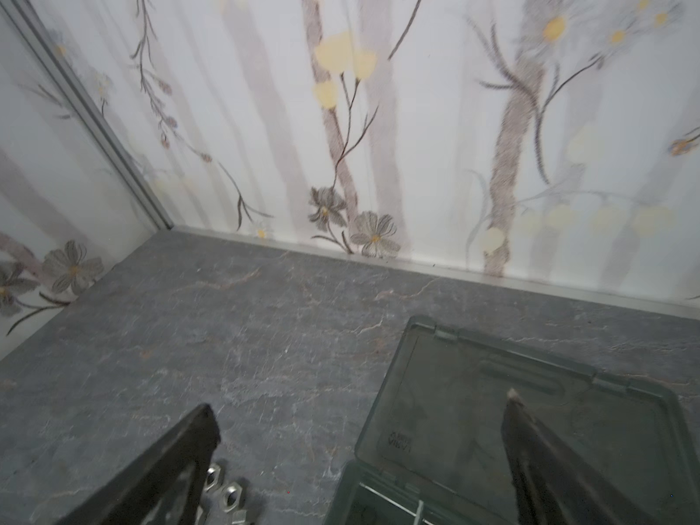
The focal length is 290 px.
### Distance of the spot at pixel column 648, row 333 from the lens?
The camera is 383 millimetres from the spot at pixel column 648, row 333.

### Range to the spot at pixel column 481, row 199?
Around 407 millimetres.

### How far is it from the spot at pixel column 648, row 333 over to the spot at pixel column 243, row 418?
Roughly 538 millimetres in a straight line.

